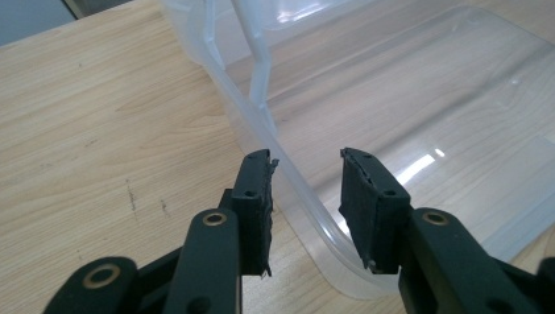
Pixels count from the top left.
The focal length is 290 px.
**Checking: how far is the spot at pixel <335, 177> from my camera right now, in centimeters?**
21.4 cm.

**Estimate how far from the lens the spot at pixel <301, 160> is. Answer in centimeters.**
22.4 cm.

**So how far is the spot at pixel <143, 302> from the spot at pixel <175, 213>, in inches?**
6.0 in.

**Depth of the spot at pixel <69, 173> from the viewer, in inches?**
9.1 in.

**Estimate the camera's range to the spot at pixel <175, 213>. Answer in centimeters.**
20.8 cm.

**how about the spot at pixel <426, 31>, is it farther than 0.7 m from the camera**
No.

